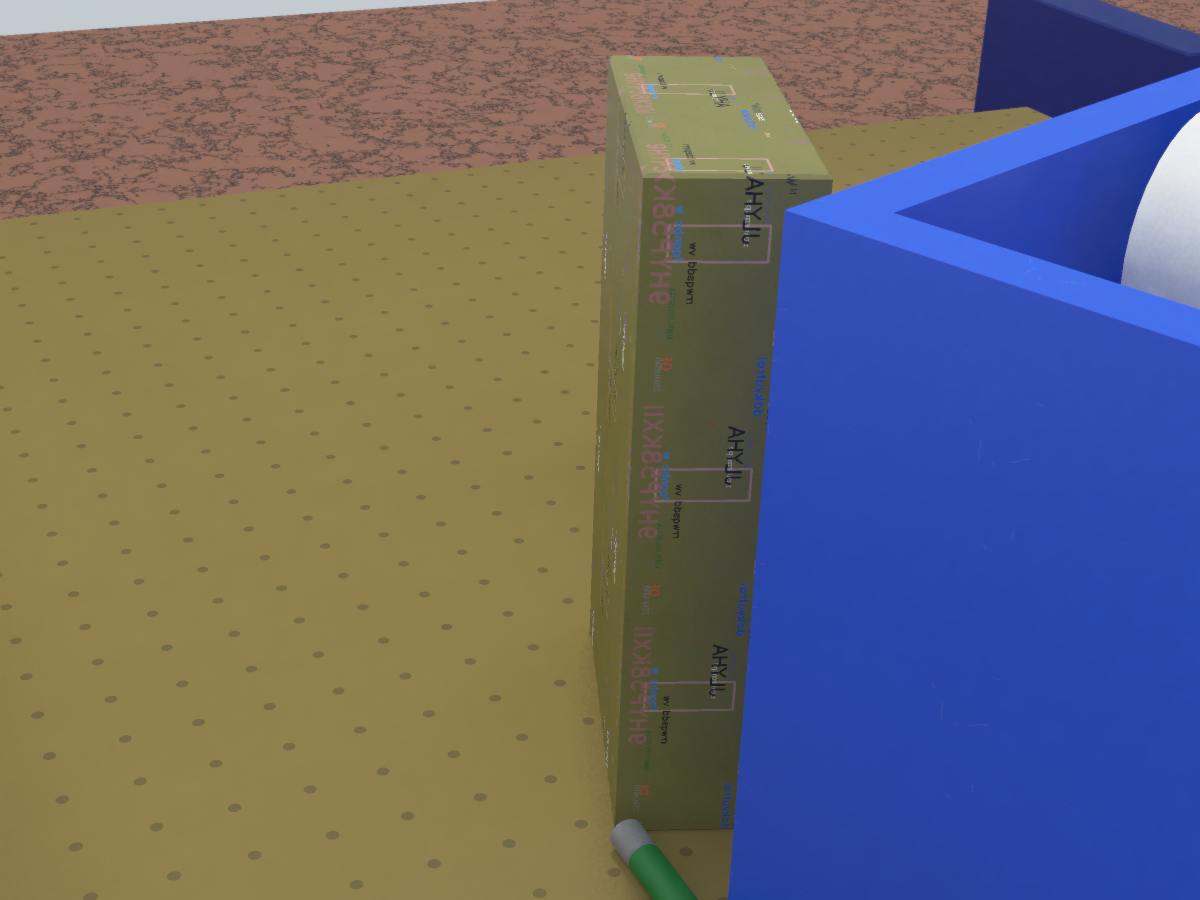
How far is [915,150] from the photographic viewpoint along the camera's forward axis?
3.027 feet

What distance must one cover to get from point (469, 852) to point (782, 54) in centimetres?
436.5

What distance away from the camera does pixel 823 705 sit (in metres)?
0.346

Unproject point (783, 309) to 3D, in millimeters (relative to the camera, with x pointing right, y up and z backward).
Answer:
(34, 26, -321)

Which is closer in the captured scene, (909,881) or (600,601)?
(909,881)

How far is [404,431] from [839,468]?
0.310 m

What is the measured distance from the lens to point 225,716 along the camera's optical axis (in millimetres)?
461

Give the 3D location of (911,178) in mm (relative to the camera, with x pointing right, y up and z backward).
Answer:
(59, 51, -332)

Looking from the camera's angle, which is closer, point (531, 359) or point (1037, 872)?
point (1037, 872)

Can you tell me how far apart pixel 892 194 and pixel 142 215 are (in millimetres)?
545

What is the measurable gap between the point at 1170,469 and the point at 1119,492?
0.034 feet

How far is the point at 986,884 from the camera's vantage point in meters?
0.330

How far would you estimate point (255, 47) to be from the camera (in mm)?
4500

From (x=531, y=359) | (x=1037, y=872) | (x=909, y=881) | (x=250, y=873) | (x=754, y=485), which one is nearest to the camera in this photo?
(x=1037, y=872)

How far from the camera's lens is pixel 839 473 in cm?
32.4

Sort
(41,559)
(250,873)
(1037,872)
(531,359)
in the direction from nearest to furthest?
(1037,872)
(250,873)
(41,559)
(531,359)

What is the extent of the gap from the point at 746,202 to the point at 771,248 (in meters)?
0.011

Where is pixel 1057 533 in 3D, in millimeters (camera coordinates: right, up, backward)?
(76, -14, -294)

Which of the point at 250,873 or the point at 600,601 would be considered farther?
the point at 600,601

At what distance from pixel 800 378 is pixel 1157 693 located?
84mm

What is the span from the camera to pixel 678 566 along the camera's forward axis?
39.1 centimetres

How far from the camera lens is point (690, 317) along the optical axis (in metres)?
0.364

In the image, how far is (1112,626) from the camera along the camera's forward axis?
292 mm
